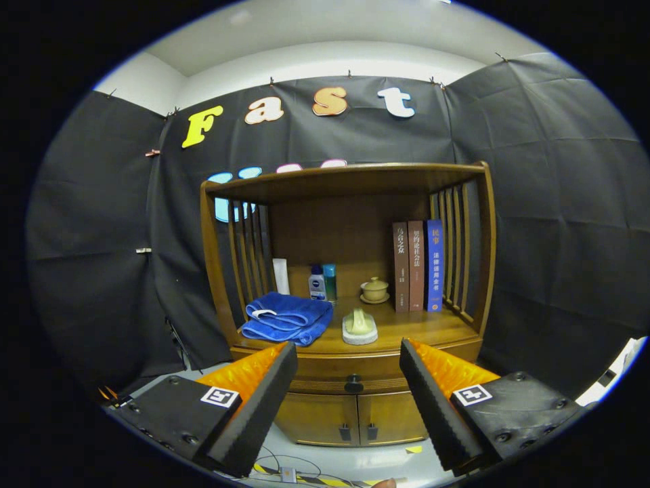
How much is the distance from the countertop at (425,325) to the point at (389,195)?
a: 1057 mm
b: 305 mm
c: 462 mm
d: 699 mm
c
Taking depth into account, what's the distance between the folded blue towel at (285,318) and the point at (354,156)?
a: 1518 mm
b: 957 mm
b
What distance is the folded blue towel at (285,318) from the camera at?
a: 457 mm
b: 226 mm
c: 926 mm
a
What's the depth of the countertop at (425,325) in this frame?
a: 257 mm
b: 437 mm
c: 743 mm
b
Guess how far the small lidded cup at (374,290) is from the lens.
a: 1034 mm
b: 357 mm
c: 608 mm
c
Is the point at (198,158) nearer to the camera than the point at (389,195), or the other way round?
a: the point at (198,158)
b: the point at (389,195)
b
Range to the dark round knob at (353,383)?
a: 670 mm
b: 338 mm
b
The white tube at (280,276) is how far from the camera?
a: 386 mm
b: 225 mm
c: 664 mm
c
